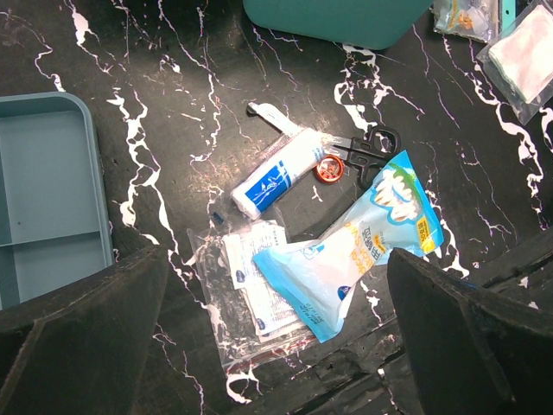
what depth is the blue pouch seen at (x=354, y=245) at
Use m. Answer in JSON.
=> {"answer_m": 0.293}
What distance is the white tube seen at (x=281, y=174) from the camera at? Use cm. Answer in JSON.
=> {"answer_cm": 29.7}
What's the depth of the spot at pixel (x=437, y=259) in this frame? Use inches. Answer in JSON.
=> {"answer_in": 13.6}
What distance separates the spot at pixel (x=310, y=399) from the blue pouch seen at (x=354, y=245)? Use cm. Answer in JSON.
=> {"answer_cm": 14.5}
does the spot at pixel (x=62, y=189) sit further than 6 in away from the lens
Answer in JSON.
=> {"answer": true}
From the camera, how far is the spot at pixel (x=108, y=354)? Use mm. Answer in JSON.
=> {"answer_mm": 99}
